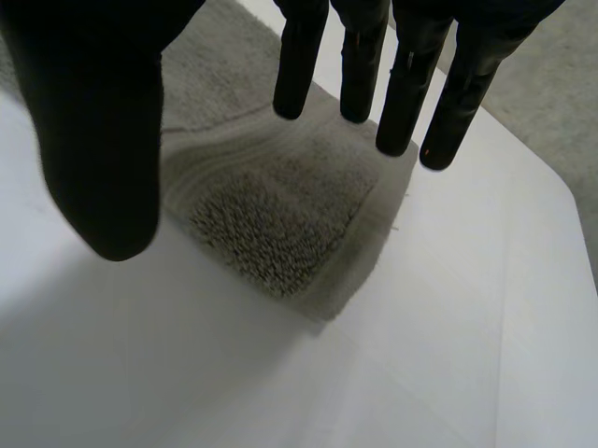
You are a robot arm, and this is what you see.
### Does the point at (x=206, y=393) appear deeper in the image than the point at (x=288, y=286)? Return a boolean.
false

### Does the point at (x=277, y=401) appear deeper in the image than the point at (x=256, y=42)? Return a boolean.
false

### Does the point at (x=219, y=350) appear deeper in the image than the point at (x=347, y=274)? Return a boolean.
false

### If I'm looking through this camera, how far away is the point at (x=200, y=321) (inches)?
approx. 5.7 inches

